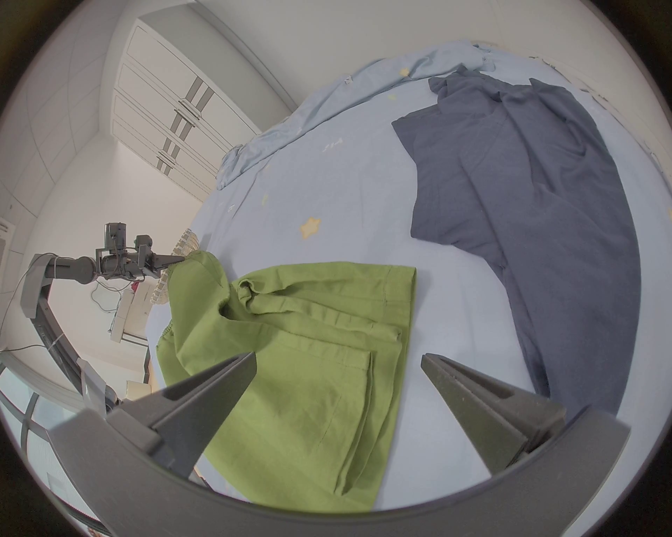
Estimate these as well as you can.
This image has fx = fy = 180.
The surface at 439,347 lies at roughly 11.1 cm from the camera.
The distance between the lens and the surface at 295,188 is 33.6 cm.
The surface at 362,207 lies at roughly 21.6 cm from the camera.
How much farther the surface at 244,176 is than the surface at 461,250 from the camera: 55.4 cm.
